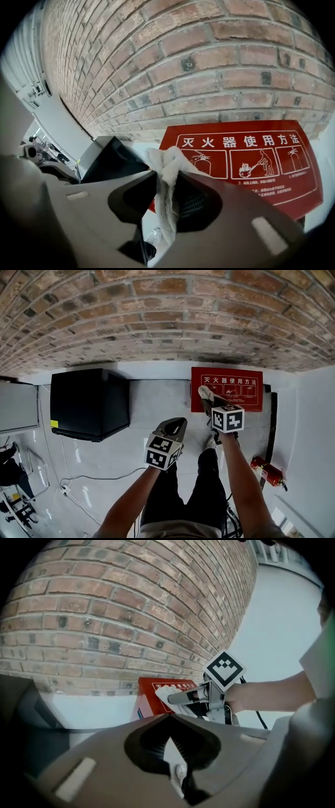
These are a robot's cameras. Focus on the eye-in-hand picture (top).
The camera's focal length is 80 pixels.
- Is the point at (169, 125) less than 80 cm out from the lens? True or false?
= true
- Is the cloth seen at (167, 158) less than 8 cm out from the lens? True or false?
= false
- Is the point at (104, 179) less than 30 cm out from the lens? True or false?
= false
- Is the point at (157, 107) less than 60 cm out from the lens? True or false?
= true
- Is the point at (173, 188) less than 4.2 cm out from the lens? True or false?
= false
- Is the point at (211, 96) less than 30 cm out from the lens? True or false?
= true
